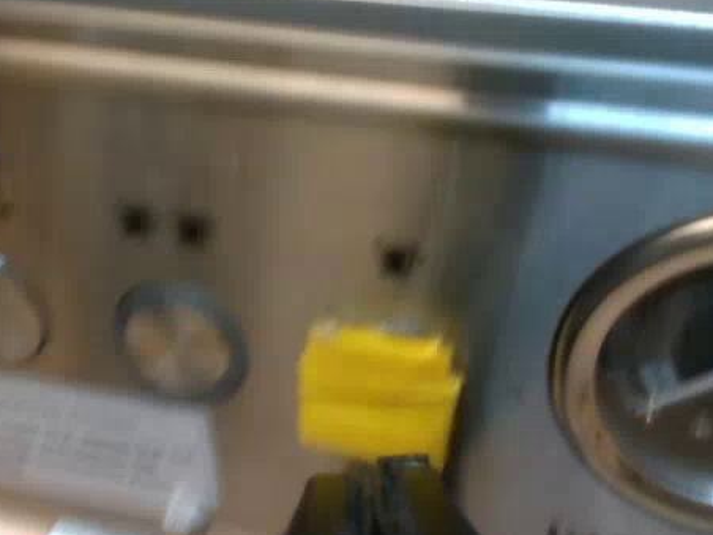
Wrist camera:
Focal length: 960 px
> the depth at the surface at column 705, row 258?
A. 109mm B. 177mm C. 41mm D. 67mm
A
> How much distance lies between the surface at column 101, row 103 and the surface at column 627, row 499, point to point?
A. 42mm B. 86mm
B
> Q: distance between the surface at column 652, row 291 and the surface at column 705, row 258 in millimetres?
8mm
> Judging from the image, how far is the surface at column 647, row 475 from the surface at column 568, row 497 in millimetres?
12mm
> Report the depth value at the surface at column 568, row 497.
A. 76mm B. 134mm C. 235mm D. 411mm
B
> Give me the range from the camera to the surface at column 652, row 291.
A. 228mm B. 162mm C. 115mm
C
